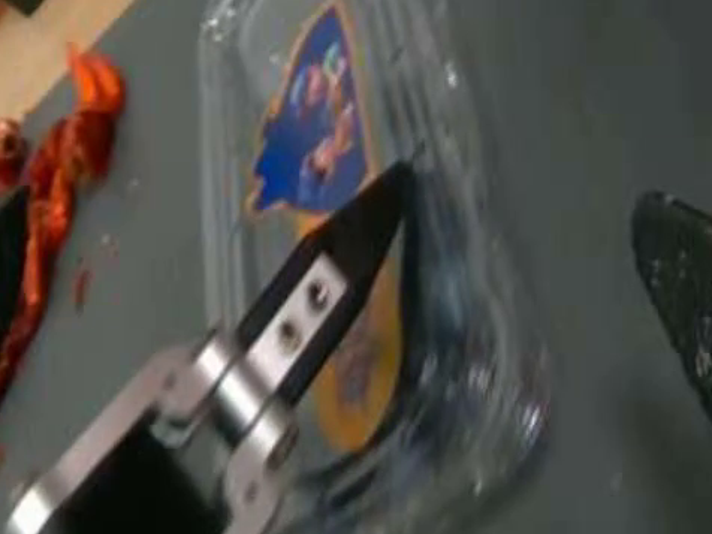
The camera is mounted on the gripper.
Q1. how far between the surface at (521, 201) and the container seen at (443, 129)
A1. 3.8 cm

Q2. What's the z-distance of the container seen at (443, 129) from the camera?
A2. 26.0 cm

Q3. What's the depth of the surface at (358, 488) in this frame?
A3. 23.5 cm

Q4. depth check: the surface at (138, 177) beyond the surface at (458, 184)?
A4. yep

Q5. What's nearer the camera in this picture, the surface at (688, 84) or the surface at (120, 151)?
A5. the surface at (688, 84)

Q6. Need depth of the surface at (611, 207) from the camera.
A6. 21.7 cm

